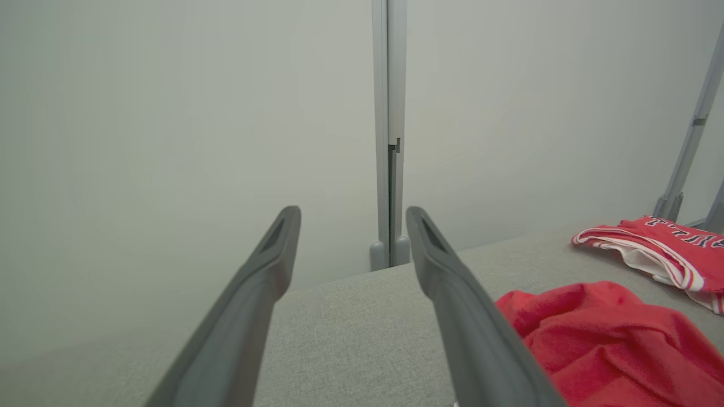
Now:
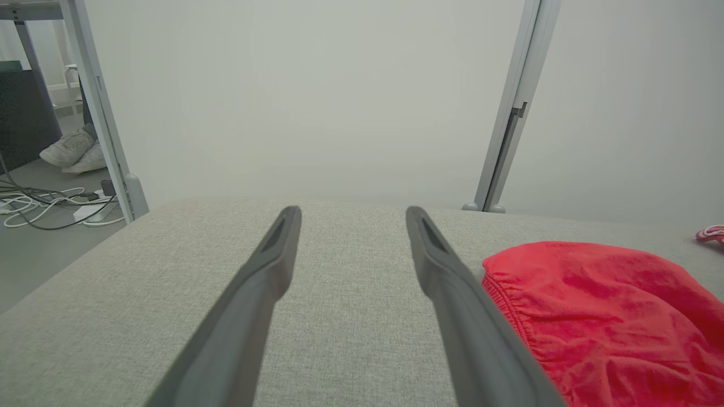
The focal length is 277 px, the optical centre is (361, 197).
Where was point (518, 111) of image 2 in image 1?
[394, 147]
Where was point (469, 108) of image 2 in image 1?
[347, 153]
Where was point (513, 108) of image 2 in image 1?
[390, 145]
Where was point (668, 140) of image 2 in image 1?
[526, 144]
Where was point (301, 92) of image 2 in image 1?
[146, 173]
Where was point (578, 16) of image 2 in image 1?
[424, 49]
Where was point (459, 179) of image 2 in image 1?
[358, 223]
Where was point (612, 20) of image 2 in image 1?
[455, 49]
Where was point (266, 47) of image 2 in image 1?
[82, 129]
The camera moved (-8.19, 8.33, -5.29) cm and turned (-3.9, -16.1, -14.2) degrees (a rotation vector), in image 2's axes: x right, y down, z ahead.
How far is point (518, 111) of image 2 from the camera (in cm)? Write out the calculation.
In image 1: (394, 147)
Lens distortion: small
Corrected for the turn = (394, 147) rotated by (3.9, 16.1, 14.2) degrees = (494, 143)
Shift in y = 143 − 111 = 32 px
Pixels from centre = 143 − 197 = -54 px
Depth = (focal length × move down − pixels from centre × move ahead) / shift = (277 × 8.33 − (-54) × (-5.29)) / 32 = (2307.41 − 285.66) / 32 = 2021.75 / 32 = 63.2 cm
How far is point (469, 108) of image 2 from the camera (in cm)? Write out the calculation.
In image 1: (347, 153)
Lens distortion: small
Corrected for the turn = (347, 153) rotated by (3.9, 16.1, 14.2) degrees = (440, 140)
Shift in y = 140 − 108 = 32 px
Pixels from centre = 140 − 197 = -57 px
Depth = (focal length × move down − pixels from centre × move ahead) / shift = (277 × 8.33 − (-57) × (-5.29)) / 32 = (2307.41 − 301.53) / 32 = 2005.88 / 32 = 62.7 cm
